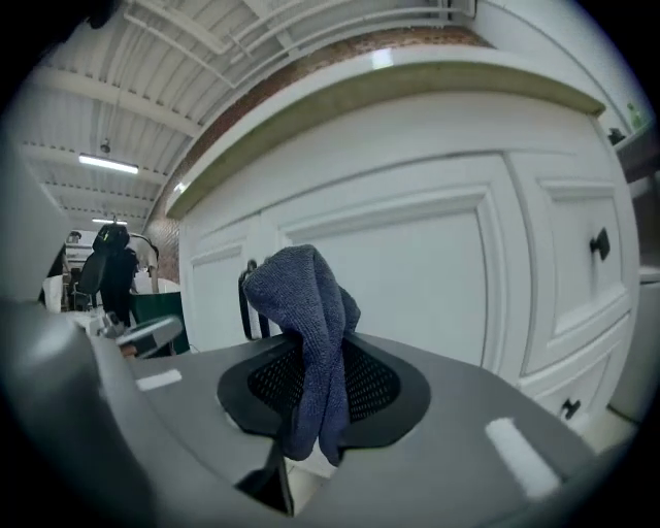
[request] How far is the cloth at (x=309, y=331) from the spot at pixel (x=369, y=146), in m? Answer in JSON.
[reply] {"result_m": 0.178}
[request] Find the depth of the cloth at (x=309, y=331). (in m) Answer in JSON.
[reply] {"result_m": 0.083}
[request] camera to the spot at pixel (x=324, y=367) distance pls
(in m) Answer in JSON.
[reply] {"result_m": 0.082}
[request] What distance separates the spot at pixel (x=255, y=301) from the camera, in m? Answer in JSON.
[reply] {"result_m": 0.090}
